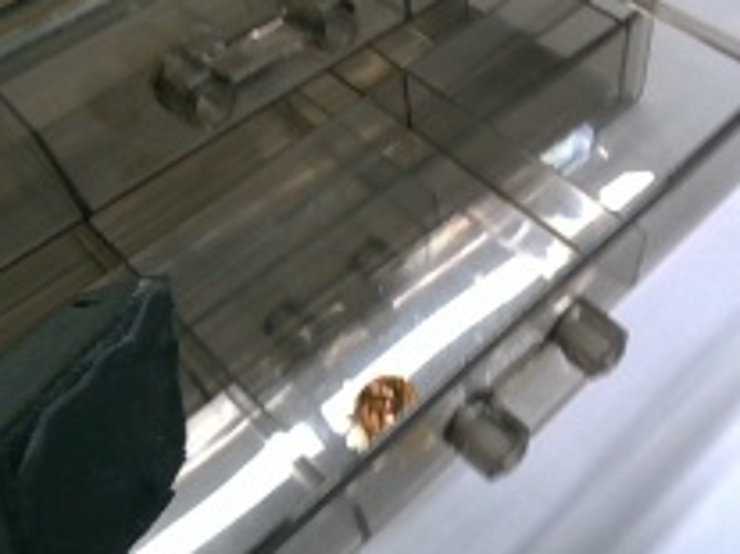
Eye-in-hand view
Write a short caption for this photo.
Small brown object in a clear drawer

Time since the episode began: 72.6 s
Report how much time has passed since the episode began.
72.6 s have passed since the episode began.

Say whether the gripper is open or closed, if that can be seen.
It can't be told from this view, as only one dark piece shows at the left edge.

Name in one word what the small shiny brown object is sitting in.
Drawer

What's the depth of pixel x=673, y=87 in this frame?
~23 centimetres

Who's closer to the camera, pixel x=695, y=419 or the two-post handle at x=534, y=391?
The two-post handle at x=534, y=391

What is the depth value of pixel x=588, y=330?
~13 centimetres

